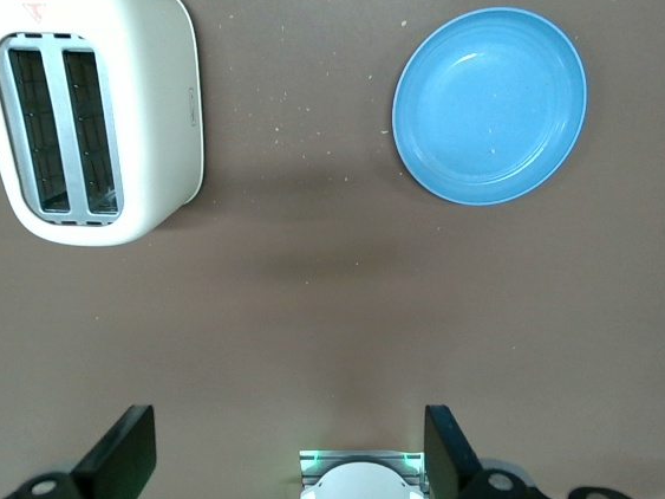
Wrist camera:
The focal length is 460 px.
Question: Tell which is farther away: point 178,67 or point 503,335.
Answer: point 503,335

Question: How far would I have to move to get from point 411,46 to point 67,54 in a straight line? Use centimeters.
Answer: 32.1 centimetres

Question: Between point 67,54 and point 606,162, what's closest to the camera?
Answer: point 67,54

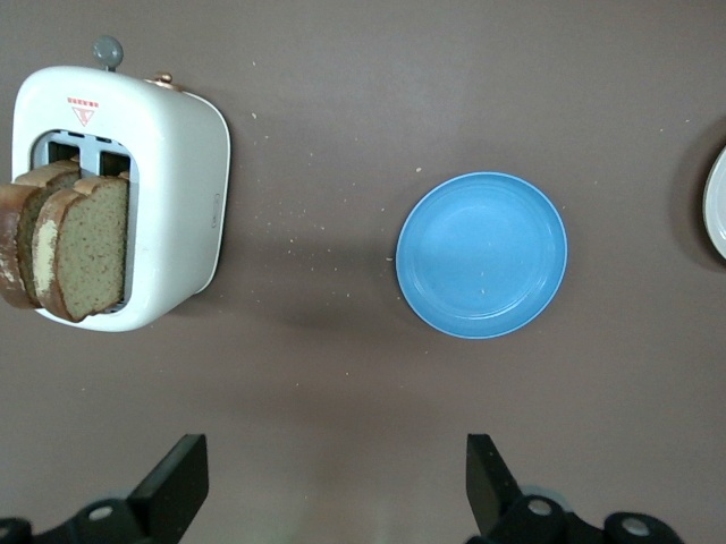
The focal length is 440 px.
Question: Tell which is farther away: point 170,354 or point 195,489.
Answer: point 170,354

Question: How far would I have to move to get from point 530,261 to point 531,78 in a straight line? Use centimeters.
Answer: 20.5 centimetres

